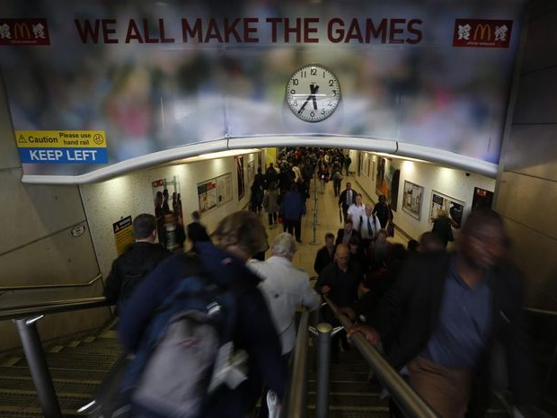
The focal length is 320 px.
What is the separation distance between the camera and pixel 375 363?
148cm

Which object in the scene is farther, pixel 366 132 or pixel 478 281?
pixel 366 132

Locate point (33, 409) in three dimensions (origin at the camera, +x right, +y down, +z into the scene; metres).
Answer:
(-1.85, 1.51, 2.44)

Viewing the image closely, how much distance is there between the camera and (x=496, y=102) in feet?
13.8

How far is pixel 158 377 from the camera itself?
1.05m

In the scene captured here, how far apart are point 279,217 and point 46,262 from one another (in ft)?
19.9

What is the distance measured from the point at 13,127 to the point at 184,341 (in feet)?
15.8

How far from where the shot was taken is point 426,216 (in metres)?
8.25

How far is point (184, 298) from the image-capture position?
1195 mm

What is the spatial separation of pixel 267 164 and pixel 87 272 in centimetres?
1398

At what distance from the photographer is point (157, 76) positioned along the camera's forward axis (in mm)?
4364

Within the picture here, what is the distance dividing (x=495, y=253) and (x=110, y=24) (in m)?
4.92

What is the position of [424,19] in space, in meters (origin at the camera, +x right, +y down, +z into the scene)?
(1.83, -2.38, 4.03)

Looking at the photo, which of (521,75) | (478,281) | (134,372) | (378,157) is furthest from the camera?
(378,157)

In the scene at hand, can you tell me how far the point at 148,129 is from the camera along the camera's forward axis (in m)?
4.50

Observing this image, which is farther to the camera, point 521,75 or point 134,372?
point 521,75

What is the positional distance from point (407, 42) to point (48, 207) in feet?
17.6

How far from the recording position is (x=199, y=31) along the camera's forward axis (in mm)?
4205

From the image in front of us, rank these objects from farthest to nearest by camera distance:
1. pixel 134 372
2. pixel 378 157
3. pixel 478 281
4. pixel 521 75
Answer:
pixel 378 157 > pixel 521 75 > pixel 478 281 > pixel 134 372

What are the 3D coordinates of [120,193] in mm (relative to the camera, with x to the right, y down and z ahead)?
(-2971, -288, 6079)

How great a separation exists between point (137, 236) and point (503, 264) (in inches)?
105

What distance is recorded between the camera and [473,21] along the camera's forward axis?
4.02m

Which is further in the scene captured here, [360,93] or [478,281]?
[360,93]
